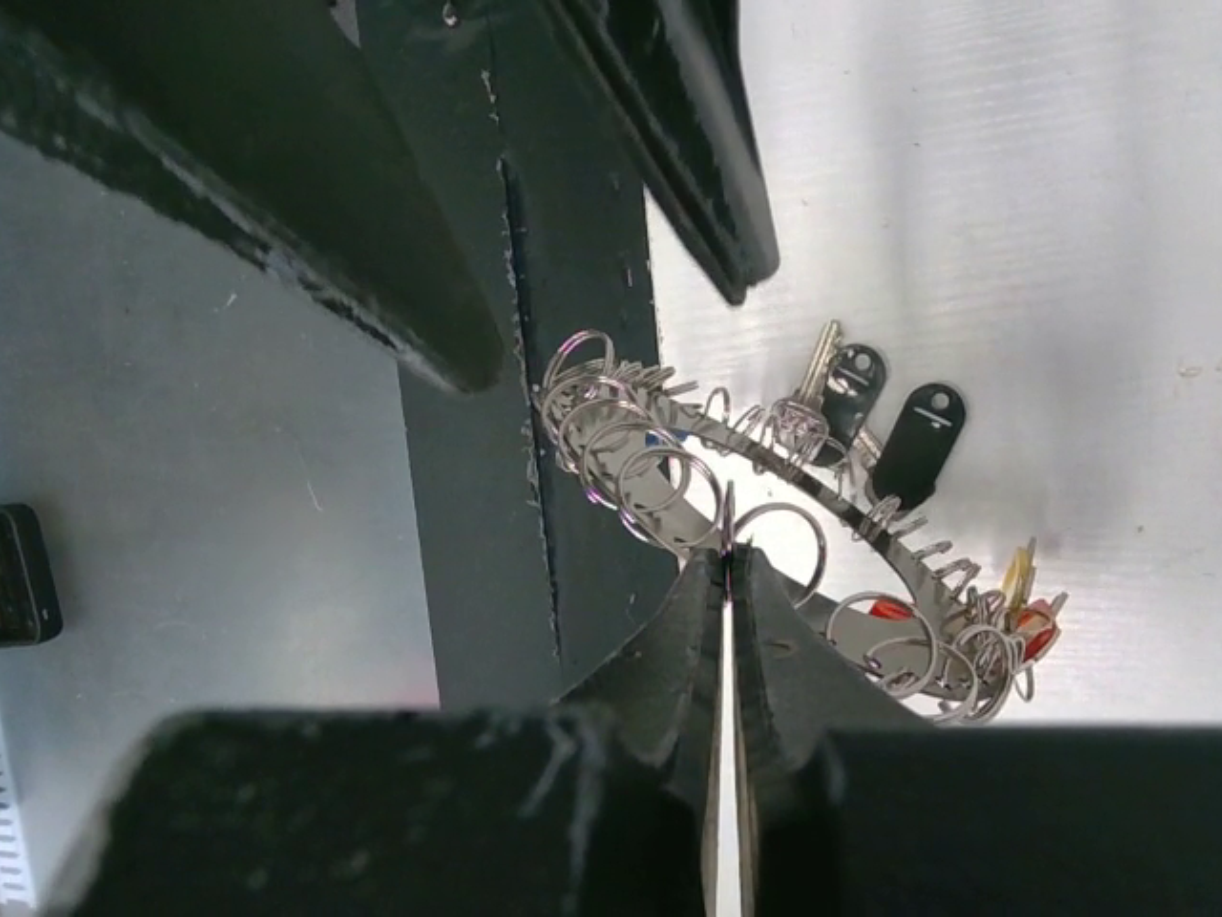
the black tag at [928, 425] broader than 50 mm
(1) No (2) Yes
(1) No
Figure out the length of the black tag at [928, 425].
(1) 44 mm (2) 63 mm
(1) 44 mm
